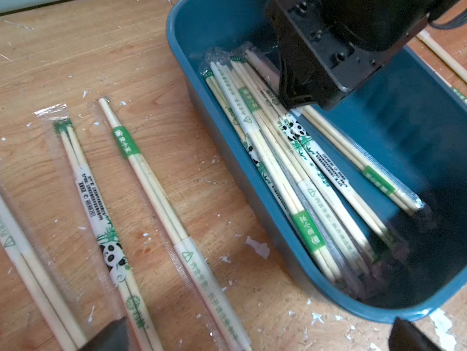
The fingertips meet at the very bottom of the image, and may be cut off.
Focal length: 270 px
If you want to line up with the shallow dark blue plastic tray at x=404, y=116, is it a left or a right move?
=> Right.
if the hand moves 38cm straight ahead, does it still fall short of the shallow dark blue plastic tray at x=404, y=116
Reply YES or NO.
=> NO.
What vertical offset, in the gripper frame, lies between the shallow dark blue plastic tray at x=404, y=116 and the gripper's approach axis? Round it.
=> Up by 3cm.
